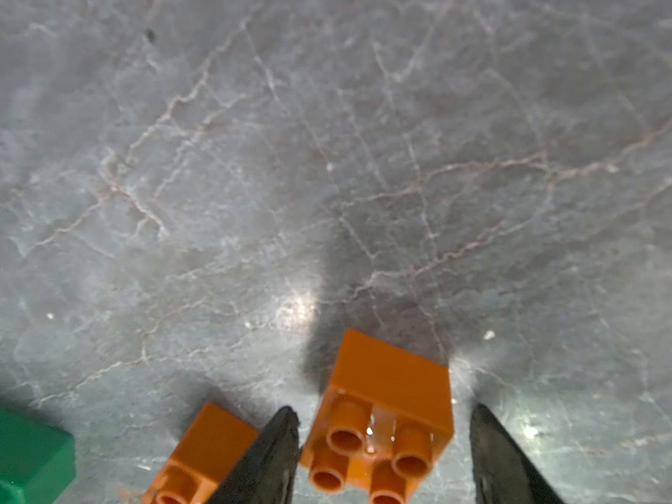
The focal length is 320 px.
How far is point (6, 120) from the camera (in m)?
0.077
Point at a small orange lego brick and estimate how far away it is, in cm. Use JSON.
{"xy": [381, 430], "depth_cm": 7.7}
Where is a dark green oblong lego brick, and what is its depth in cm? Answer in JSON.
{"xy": [6, 458], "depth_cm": 11.7}
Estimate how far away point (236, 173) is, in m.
0.076
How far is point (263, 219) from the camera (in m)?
0.080
